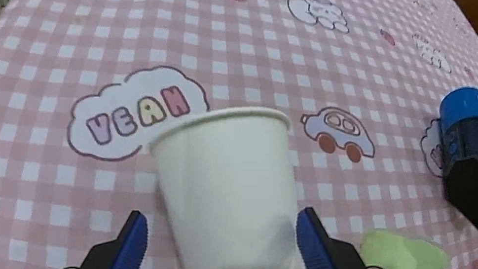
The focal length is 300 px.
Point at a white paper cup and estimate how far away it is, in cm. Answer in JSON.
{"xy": [224, 170], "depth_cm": 11.9}
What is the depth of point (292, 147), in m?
0.210
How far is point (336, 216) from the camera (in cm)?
19.4
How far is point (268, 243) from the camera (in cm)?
11.9
